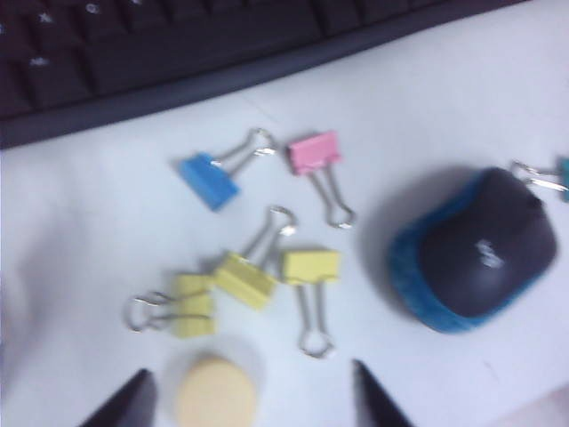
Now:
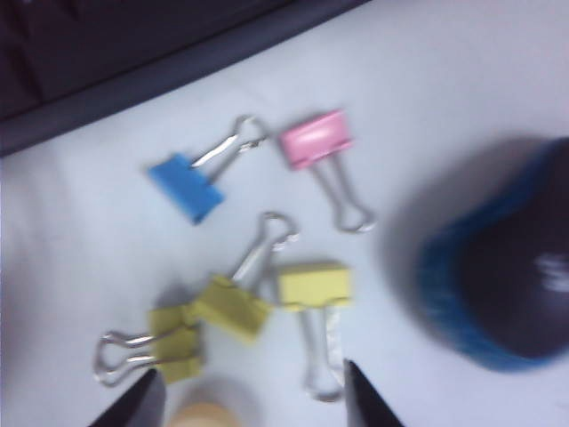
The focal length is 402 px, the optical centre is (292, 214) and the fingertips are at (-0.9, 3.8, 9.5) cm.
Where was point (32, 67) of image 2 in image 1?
[90, 66]
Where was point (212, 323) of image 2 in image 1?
[227, 291]
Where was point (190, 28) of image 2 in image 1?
[224, 55]
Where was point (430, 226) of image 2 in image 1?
[399, 223]
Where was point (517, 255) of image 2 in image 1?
[463, 241]
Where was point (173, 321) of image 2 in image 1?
[195, 287]
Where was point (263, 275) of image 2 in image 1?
[269, 255]
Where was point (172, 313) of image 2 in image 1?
[195, 279]
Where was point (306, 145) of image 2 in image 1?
[307, 155]
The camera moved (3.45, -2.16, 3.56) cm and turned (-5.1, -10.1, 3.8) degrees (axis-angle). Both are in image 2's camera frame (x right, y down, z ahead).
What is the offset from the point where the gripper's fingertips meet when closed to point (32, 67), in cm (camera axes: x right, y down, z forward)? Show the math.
In image 1: (90, 66)
Lens distortion: small
Corrected for the turn = (90, 66) rotated by (5.1, 10.1, -3.8) degrees = (157, 47)
Disparity in x = 157 - 32 = 125 px
Pixels from centre = 157 - 292 = -135 px
Depth = (focal length * move right - pixels from centre * move ahead) / disparity = (402 * 3.45 - (-135) * 3.56) / 125 = (1386.9 - (-480.6)) / 125 = 1867.5 / 125 = 14.9 cm
Right of the camera = (x - centre x) * depth / focal length = (32 - 292) * 14.9 / 402 = -9.6 cm
Down from the camera = (y - centre y) * depth / focal length = (67 - 214) * 14.9 / 402 = -5.4 cm
From the fingertips = (right, down, depth) - fingertips = (-9.6, -5.4, 14.9) - (-0.9, 3.8, 9.5) = (-8.7, -9.2, 5.4) cm
Between the fingers? no
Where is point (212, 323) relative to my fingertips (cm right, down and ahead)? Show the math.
In image 1: (227, 291)
Lens distortion: small
Corrected for the turn = (227, 291) rotated by (5.1, 10.1, -3.8) degrees = (303, 255)
Disparity in x = 303 - 212 = 91 px
Pixels from centre = 303 - 292 = 11 px
Depth = (focal length * move right - pixels from centre * move ahead) / disparity = (402 * 3.45 - 11 * 3.56) / 91 = (1386.9 - 39.16) / 91 = 1347.74 / 91 = 14.8 cm
Right of the camera = (x - centre x) * depth / focal length = (212 - 292) * 14.8 / 402 = -2.9 cm
Down from the camera = (y - centre y) * depth / focal length = (323 - 214) * 14.8 / 402 = 4.0 cm
From the fingertips = (right, down, depth) - fingertips = (-2.9, 4.0, 14.8) - (-0.9, 3.8, 9.5) = (-2.0, 0.2, 5.3) cm
Between the fingers? no
